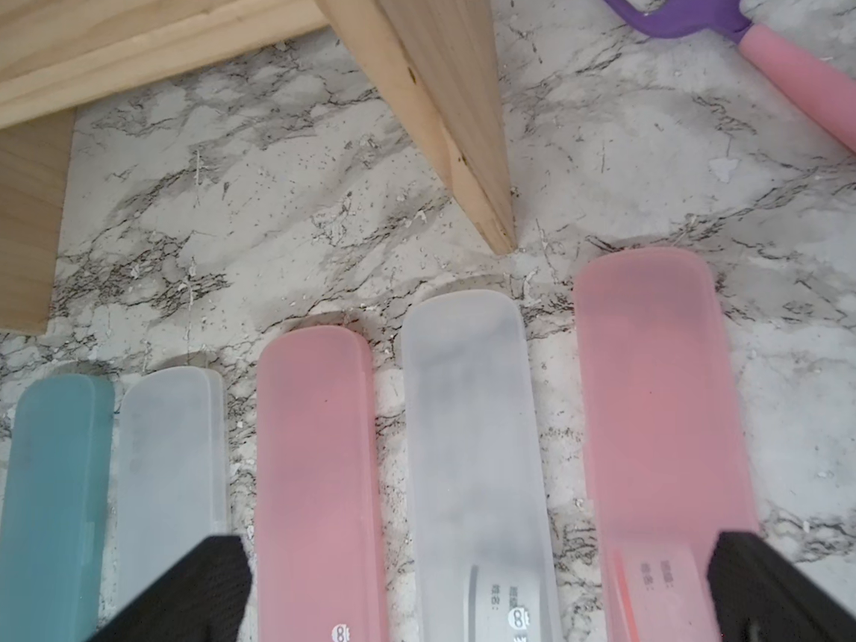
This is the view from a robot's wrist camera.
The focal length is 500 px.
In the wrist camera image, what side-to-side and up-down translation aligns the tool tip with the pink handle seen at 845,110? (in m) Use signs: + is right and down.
0.200, -0.046
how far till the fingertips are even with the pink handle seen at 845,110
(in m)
0.215
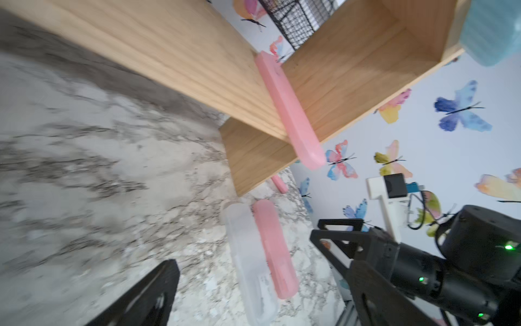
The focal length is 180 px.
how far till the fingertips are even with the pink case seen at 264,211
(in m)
0.322
